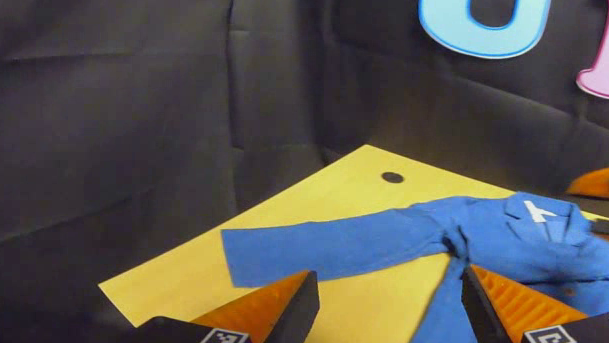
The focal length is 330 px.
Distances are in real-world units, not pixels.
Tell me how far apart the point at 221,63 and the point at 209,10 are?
0.158 m

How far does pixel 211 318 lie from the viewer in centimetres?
10.6

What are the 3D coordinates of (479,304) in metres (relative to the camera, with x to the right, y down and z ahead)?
(0.066, 0.064, 0.106)

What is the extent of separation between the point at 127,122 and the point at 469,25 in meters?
0.821

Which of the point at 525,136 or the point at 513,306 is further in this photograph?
the point at 525,136

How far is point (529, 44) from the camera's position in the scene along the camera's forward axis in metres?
0.499

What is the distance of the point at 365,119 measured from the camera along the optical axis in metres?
0.854

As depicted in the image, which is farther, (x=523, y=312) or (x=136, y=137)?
(x=136, y=137)

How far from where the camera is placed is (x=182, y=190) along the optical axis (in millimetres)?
835

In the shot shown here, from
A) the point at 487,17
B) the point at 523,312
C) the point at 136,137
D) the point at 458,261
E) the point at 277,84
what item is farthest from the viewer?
the point at 277,84

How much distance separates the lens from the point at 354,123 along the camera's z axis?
0.881 meters

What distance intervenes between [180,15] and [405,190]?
0.690 m

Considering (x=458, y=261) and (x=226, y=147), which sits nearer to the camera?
(x=458, y=261)

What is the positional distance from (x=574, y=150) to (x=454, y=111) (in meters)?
0.320

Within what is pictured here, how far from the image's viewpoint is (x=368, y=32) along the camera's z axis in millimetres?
719

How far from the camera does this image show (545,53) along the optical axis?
0.490 metres

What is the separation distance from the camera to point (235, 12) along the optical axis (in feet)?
2.350

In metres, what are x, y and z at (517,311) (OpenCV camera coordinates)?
(0.072, 0.062, 0.087)

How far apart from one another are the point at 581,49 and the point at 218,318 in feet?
2.505

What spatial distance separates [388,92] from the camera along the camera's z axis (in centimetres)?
77.2

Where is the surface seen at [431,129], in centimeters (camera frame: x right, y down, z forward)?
(31.8, -11.8, 75.2)

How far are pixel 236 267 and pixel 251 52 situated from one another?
1.998ft

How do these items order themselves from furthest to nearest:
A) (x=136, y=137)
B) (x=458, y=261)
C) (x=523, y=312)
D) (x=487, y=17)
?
(x=136, y=137)
(x=487, y=17)
(x=458, y=261)
(x=523, y=312)
